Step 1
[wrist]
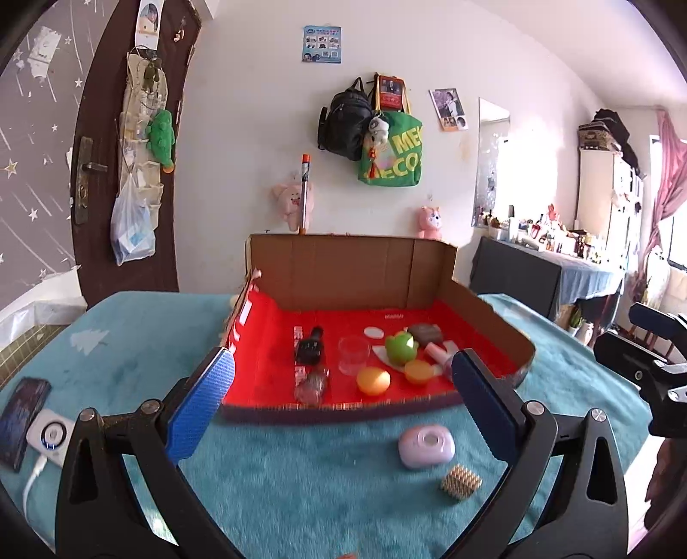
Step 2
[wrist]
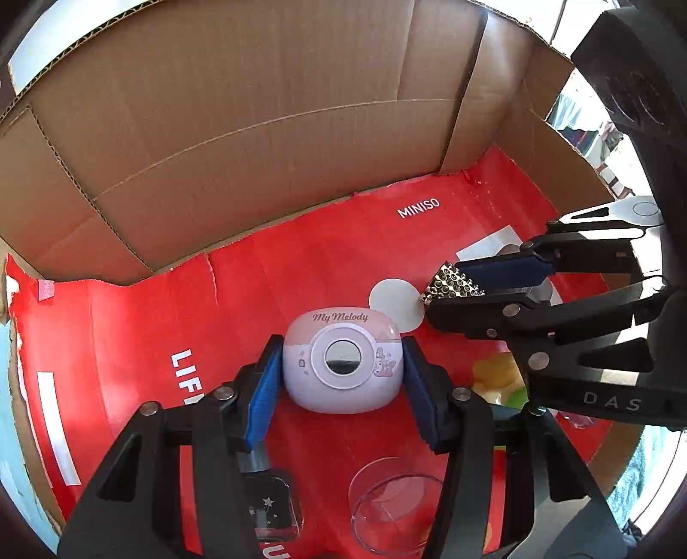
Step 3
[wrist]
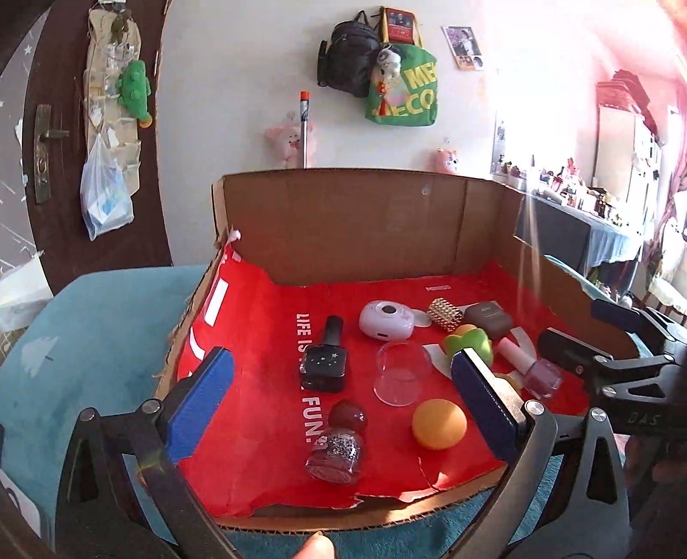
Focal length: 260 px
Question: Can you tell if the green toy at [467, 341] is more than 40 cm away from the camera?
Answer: No

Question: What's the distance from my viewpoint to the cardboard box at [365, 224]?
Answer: Approximately 29.3 cm.

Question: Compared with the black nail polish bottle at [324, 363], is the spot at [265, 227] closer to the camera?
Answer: No

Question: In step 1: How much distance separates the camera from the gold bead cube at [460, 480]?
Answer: Roughly 14.6 cm from the viewpoint.

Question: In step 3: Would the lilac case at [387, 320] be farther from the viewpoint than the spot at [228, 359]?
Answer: Yes

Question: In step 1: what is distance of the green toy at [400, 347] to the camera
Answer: It's roughly 32.2 cm from the lens.

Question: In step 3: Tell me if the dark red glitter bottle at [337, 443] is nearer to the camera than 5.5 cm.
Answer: No

